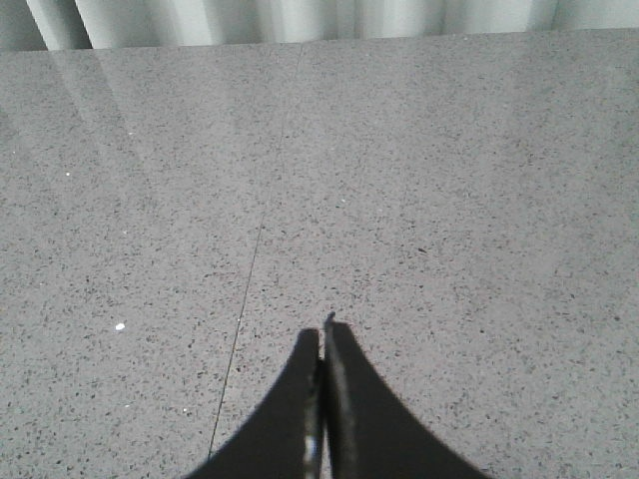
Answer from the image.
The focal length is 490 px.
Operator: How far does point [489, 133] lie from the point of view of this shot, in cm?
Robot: 45.4
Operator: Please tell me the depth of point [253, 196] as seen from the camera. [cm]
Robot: 41.2
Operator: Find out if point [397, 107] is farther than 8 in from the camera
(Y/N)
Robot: Y.
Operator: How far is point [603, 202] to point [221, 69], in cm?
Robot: 42.5
